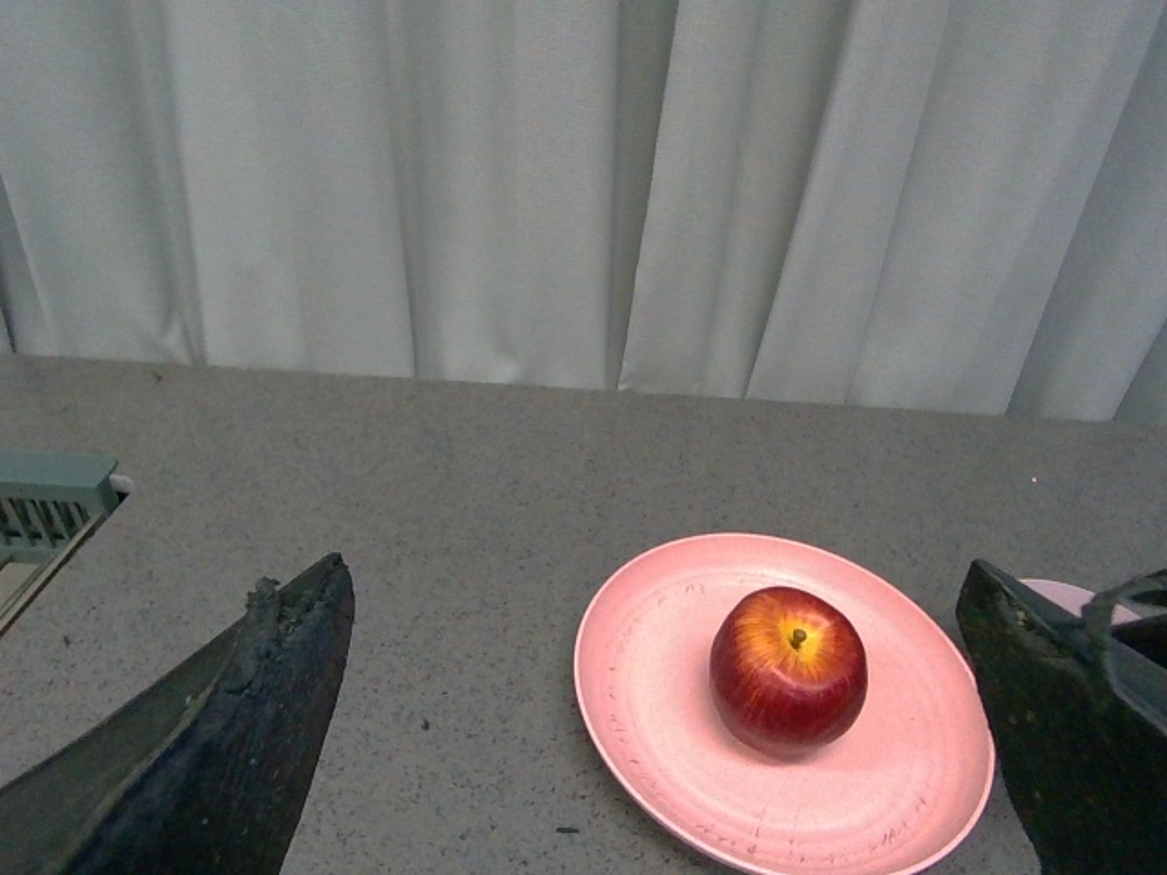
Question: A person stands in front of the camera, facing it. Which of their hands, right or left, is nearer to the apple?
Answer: left

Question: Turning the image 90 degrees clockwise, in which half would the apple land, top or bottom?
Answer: bottom

